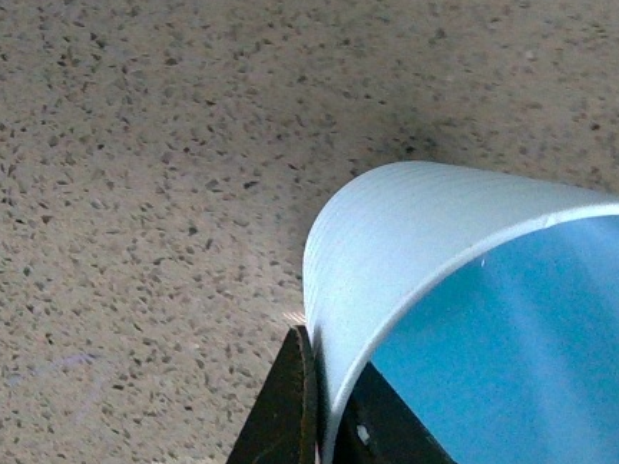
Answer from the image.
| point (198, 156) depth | 166 mm. |
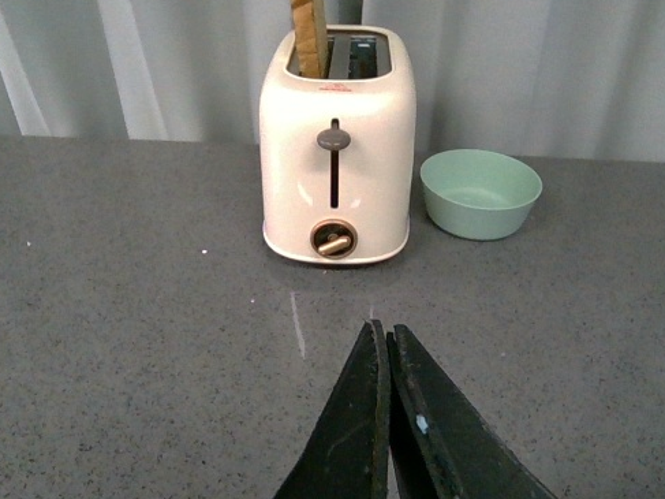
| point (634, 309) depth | 456 mm. |
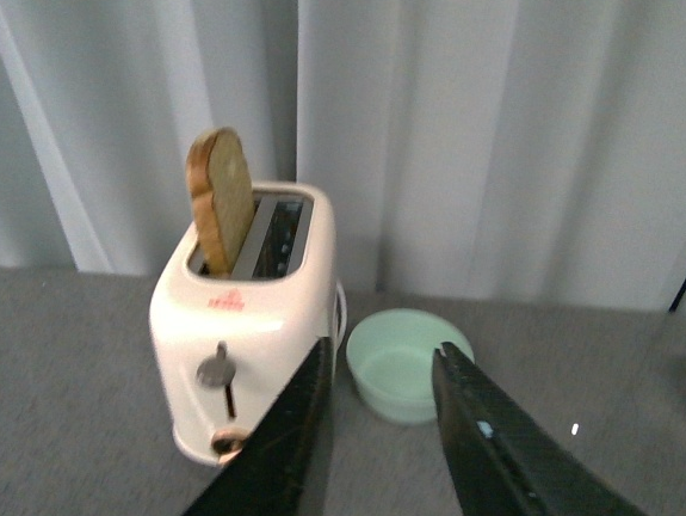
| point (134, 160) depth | 555 mm. |
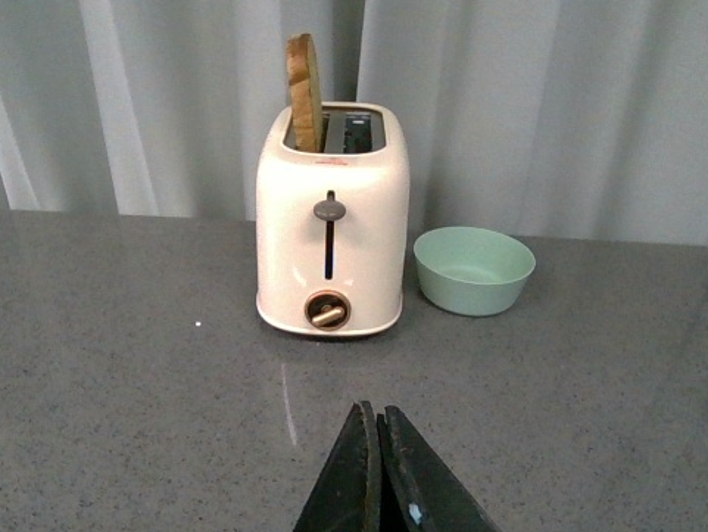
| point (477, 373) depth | 503 mm. |
